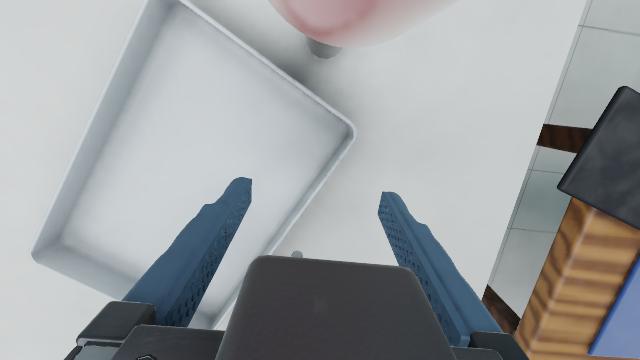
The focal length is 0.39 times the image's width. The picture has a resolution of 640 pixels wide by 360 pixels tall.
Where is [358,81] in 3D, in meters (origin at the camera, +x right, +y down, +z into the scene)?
(0.029, -0.073, 0.197)

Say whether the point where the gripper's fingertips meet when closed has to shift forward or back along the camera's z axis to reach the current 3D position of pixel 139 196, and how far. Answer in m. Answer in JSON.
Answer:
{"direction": "forward", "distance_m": 0.045}

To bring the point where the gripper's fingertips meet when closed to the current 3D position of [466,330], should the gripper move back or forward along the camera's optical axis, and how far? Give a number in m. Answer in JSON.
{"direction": "back", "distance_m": 0.091}

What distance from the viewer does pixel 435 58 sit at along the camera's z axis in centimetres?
19.4

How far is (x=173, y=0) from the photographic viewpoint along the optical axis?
0.167 meters

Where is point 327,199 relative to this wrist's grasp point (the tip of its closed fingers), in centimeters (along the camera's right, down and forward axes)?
(0.9, 0.6, 5.5)

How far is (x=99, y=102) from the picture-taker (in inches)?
6.55

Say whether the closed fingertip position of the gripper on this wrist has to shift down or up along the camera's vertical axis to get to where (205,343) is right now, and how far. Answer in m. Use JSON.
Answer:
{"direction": "down", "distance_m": 0.023}

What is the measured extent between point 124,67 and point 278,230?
0.153 m

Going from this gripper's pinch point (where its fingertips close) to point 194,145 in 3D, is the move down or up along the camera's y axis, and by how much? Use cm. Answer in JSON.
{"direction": "up", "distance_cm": 3.7}

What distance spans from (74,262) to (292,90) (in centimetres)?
22.2

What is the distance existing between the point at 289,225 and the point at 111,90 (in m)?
0.145

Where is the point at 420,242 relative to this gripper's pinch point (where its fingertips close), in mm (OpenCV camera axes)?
(46, 17, -53)

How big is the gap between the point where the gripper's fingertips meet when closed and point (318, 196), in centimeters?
5.4

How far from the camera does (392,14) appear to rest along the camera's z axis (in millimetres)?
41

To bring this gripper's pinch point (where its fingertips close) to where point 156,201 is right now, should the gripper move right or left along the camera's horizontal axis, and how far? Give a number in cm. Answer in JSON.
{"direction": "left", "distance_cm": 13.0}

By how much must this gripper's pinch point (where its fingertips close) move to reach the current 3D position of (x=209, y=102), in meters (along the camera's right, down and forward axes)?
(-0.079, -0.067, 0.026)

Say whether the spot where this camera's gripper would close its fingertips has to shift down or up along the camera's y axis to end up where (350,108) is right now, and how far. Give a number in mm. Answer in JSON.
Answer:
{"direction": "up", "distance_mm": 65}

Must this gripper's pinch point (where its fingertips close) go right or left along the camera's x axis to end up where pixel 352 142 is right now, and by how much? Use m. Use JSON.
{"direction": "right", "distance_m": 0.024}

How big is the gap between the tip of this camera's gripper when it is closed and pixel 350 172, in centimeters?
5.8
